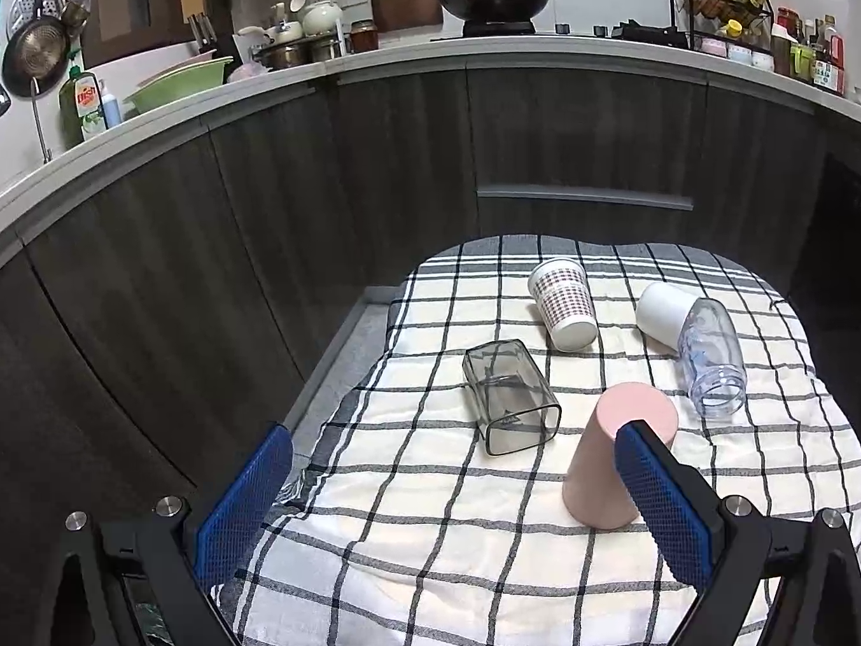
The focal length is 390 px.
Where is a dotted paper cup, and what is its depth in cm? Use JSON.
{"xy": [563, 305], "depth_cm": 41.6}
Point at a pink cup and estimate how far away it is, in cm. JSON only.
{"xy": [597, 464], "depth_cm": 23.4}
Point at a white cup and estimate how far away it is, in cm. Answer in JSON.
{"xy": [665, 311], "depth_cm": 39.0}
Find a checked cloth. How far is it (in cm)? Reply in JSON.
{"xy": [433, 556], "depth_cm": 26.0}
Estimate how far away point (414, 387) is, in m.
0.408
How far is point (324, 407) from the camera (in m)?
1.015
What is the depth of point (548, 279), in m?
0.444
